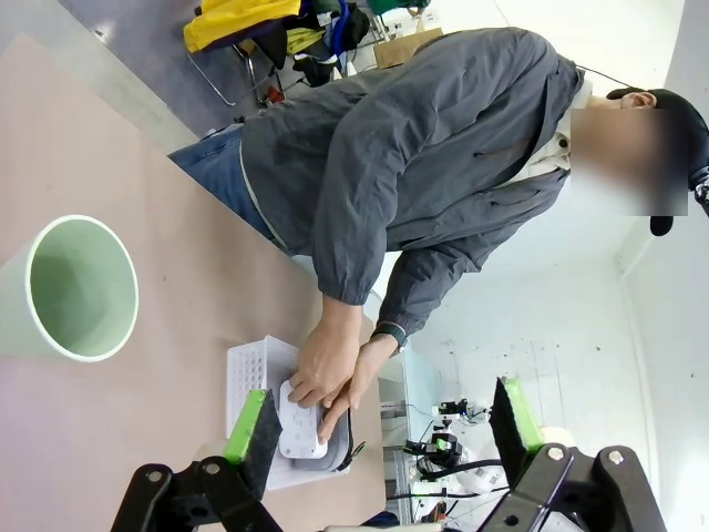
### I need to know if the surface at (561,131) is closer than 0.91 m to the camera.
yes

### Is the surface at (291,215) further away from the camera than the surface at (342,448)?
yes

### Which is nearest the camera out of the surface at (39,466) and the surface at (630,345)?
Going with the surface at (39,466).

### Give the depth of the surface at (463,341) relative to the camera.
Looks like 3.461 m.

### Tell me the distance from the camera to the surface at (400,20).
3.167 m, roughly.

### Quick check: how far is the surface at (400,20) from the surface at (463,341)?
approx 2.994 m

